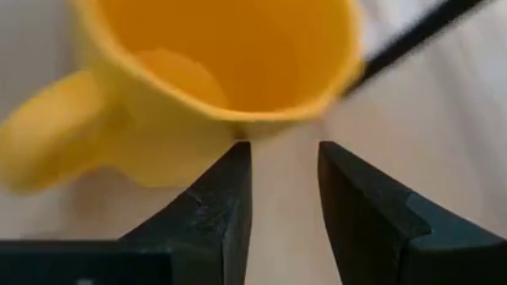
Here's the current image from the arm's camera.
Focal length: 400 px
Which direction in the camera image, right or left, would you advise sending the gripper so it ends up farther from the handle at 49,140? right
If this photo were flipped left to right, would the handle at 49,140 appear to the right or left of the mug at 218,16? right
Reading the photo row by row from the top, which of the handle at 49,140 or the mug at 218,16 would you reach first? the mug
